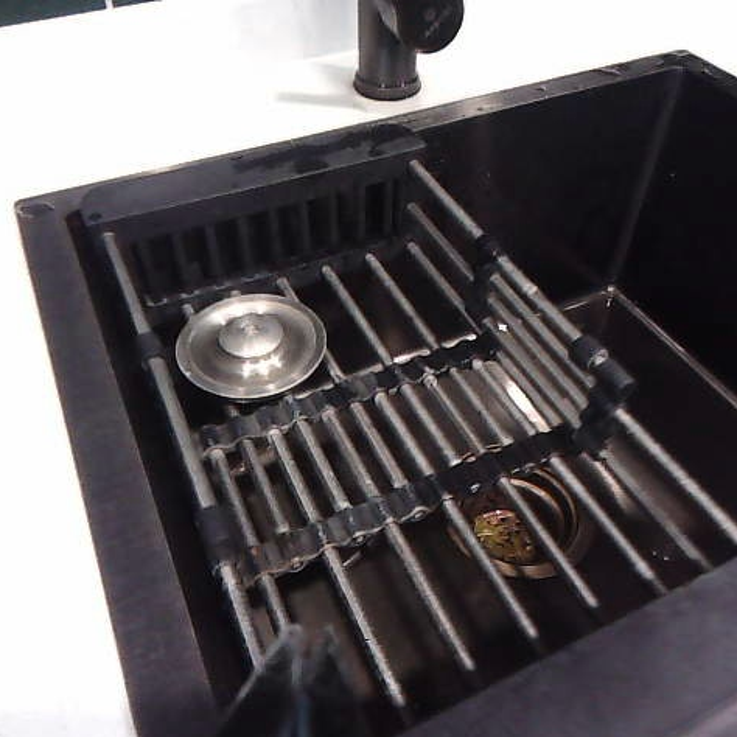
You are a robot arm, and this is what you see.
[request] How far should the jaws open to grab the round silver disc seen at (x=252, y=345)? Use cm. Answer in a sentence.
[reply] The real-world width of the round silver disc seen at (x=252, y=345) is close to 8.6 centimetres.
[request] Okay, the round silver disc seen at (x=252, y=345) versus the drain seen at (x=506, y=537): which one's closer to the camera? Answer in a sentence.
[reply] The round silver disc seen at (x=252, y=345) and the drain seen at (x=506, y=537) differ in depth, and the closer of them is the round silver disc.
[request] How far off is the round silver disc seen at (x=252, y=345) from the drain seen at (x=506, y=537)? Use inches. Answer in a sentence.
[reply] The round silver disc seen at (x=252, y=345) lies at a distance from the drain seen at (x=506, y=537) of about 10.2 inches.
